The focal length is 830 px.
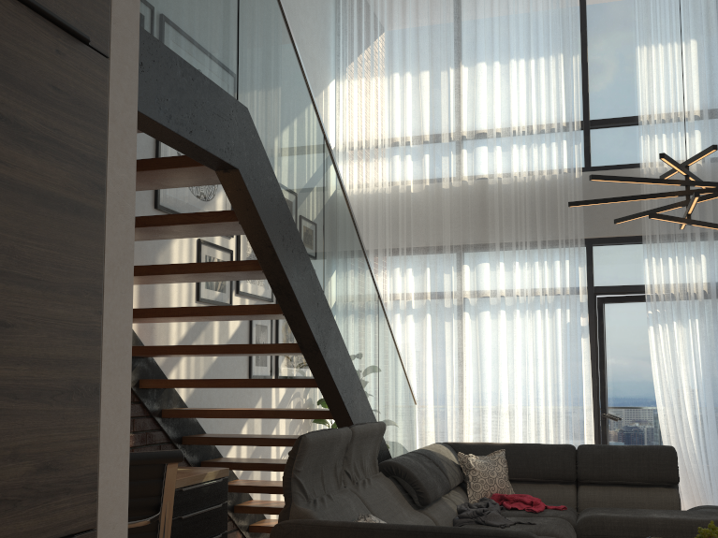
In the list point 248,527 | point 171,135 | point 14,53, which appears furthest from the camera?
point 248,527

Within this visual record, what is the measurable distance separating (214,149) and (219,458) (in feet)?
10.1

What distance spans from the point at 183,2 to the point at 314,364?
1.86 metres

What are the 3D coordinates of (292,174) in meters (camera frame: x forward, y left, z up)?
(3.86, 0.31, 0.44)

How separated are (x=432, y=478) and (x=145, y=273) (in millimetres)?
2050

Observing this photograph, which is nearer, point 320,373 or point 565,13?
point 320,373

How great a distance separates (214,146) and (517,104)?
5219mm

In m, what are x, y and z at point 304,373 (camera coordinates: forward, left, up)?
(7.15, 0.47, -0.91)

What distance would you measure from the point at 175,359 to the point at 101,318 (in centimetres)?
312

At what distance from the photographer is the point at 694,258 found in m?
7.09

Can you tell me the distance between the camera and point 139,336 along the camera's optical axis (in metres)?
4.68

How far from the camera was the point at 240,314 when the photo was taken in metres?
3.95

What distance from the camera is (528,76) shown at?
771 cm

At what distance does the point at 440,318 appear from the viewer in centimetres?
772

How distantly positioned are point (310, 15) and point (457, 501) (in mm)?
4741

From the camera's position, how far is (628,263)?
24.6 feet

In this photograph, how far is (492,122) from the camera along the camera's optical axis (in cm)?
772

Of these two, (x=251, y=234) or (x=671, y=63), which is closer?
(x=251, y=234)

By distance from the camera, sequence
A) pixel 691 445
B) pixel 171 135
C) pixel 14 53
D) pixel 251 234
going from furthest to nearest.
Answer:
1. pixel 691 445
2. pixel 251 234
3. pixel 171 135
4. pixel 14 53

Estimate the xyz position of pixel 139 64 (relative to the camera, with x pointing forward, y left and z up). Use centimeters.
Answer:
(253, 66, 62)

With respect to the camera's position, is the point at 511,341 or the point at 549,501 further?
the point at 511,341

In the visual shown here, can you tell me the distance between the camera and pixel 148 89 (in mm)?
2574

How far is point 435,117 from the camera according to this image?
7971 millimetres
